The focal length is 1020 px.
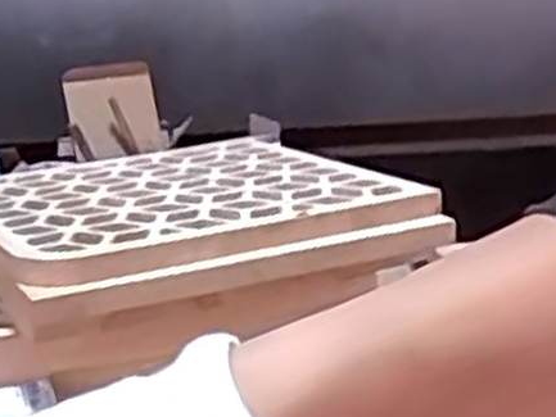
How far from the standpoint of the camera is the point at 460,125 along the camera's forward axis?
260.6cm

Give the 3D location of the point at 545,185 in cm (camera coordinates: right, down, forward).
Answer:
(68.9, -6.0, 273.3)

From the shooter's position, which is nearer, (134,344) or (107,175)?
(134,344)

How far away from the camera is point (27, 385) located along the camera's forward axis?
2.063 ft

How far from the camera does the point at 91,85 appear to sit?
1435mm

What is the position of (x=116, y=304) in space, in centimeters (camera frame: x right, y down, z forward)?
(-9.7, 5.8, 61.1)

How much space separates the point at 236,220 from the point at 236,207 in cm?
3.4

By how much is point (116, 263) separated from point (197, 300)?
59 millimetres

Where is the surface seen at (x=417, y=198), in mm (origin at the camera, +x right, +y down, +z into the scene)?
(96, -7, 717)

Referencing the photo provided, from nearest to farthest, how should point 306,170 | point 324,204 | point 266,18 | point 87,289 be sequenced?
1. point 87,289
2. point 324,204
3. point 306,170
4. point 266,18

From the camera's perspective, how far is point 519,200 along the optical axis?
2713mm

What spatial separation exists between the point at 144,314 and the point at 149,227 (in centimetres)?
6.4

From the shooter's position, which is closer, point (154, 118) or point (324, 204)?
point (324, 204)

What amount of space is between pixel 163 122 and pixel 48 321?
0.97 m

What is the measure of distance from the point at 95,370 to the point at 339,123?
185.7cm

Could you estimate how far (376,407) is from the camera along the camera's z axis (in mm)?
241

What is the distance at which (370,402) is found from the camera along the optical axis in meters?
0.24

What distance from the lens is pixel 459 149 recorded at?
2.68 meters

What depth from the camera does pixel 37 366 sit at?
63.3 centimetres

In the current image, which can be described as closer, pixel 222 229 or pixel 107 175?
pixel 222 229

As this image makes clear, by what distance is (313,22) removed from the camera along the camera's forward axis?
2.21m

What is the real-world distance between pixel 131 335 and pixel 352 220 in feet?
0.55

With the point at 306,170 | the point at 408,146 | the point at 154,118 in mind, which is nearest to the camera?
the point at 306,170
